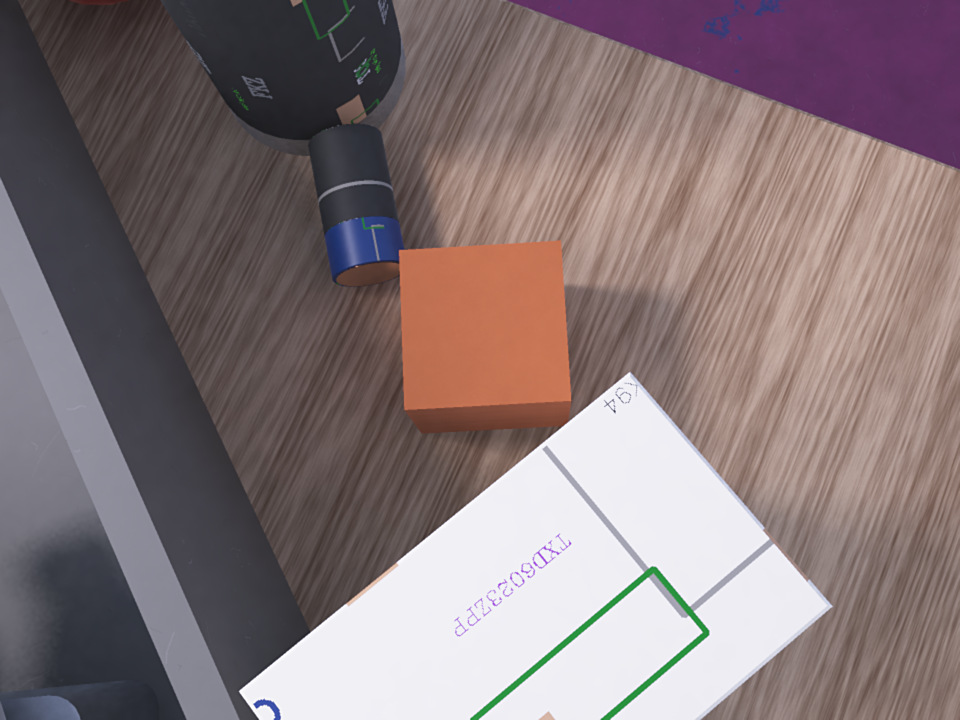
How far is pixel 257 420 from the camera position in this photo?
39.5 centimetres

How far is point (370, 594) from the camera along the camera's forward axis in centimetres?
22.0

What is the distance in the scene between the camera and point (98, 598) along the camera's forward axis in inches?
15.07

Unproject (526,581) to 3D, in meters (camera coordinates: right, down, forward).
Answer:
(0.009, 0.042, 0.219)

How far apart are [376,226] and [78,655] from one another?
173mm

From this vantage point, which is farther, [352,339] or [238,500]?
[352,339]

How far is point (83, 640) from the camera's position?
1.247ft

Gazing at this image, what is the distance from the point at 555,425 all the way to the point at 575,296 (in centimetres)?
4.6

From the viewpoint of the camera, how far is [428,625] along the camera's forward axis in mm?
218

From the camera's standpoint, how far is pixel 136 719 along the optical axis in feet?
1.159

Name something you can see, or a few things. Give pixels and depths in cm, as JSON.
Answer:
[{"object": "battery", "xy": [356, 204], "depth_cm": 38.2}]

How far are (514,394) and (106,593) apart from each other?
156mm

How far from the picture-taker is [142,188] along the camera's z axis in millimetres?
415

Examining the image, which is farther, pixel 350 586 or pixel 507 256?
pixel 350 586

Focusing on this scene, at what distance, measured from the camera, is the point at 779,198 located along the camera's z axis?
0.402 meters

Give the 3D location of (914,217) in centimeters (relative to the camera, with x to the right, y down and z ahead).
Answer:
(15.0, -4.9, 39.8)

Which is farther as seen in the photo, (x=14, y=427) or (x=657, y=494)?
(x=14, y=427)

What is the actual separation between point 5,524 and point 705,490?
267mm
